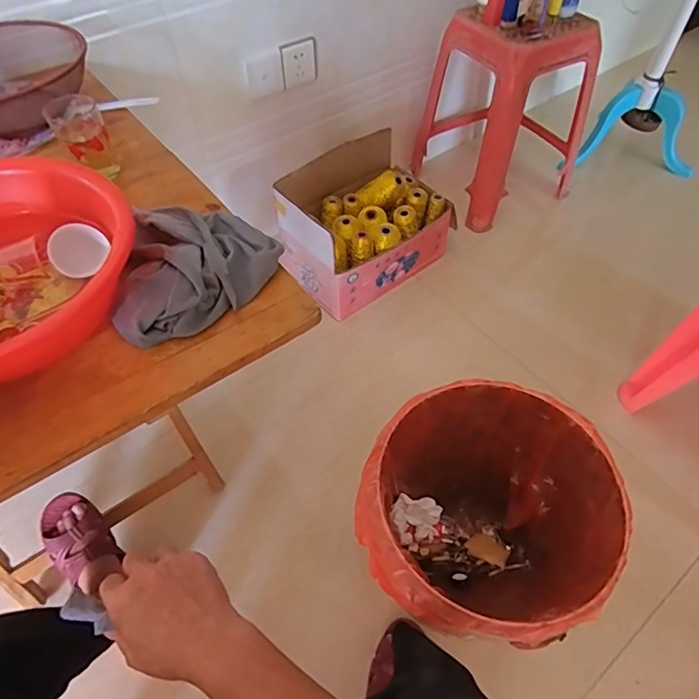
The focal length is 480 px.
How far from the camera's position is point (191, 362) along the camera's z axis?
1.467ft

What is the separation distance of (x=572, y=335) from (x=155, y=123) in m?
1.035

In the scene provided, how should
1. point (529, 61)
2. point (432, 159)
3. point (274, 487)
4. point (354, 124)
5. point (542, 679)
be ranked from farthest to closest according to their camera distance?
1. point (432, 159)
2. point (354, 124)
3. point (529, 61)
4. point (274, 487)
5. point (542, 679)

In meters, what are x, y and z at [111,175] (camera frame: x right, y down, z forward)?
(-0.300, -0.220, 0.610)

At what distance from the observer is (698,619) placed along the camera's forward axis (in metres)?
0.781

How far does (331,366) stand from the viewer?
111.1 centimetres

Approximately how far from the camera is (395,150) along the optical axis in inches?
56.46

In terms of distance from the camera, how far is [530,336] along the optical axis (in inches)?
46.36

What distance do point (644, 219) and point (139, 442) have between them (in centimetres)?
157.5

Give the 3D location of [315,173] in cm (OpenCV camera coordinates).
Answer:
(-7.8, -40.5, 111.2)

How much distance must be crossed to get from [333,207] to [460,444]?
2.107 ft

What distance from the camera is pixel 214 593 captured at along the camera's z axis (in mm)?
375

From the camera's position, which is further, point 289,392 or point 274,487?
point 289,392

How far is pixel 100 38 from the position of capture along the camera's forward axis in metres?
0.797

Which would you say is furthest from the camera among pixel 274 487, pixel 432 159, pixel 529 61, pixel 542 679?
pixel 432 159

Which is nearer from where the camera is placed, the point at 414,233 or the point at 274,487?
the point at 274,487

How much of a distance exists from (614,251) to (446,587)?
107.8cm

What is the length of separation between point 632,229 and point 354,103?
92.6 cm

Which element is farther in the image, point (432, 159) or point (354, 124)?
point (432, 159)

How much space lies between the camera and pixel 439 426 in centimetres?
77.1

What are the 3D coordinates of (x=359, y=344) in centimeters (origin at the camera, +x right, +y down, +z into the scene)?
(2.5, -1.1, 115.8)

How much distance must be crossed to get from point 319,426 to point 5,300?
65.2 cm

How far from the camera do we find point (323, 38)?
1.048 metres
